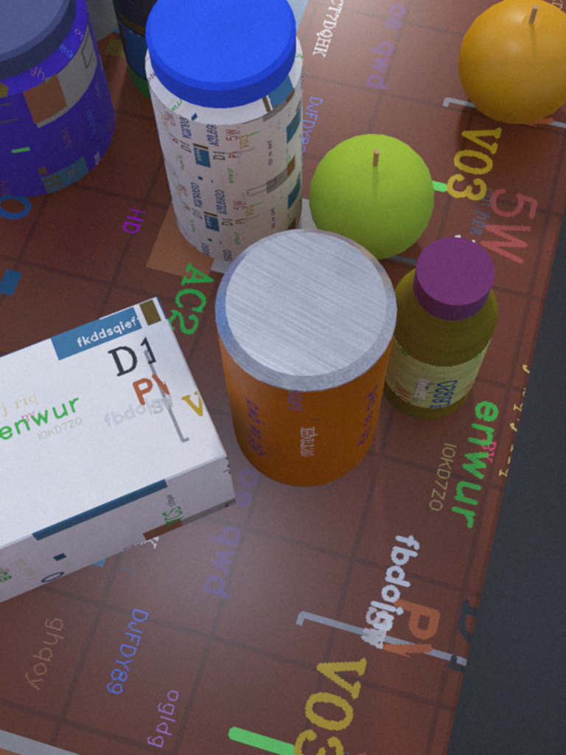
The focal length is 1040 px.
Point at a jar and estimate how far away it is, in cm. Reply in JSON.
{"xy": [228, 118], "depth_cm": 41.2}
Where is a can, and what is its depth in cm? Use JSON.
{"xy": [305, 352], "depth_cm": 36.6}
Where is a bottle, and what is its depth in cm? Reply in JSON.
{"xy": [441, 329], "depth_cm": 41.0}
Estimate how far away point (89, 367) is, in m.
0.424
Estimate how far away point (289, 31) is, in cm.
40.5
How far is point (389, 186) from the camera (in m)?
0.473
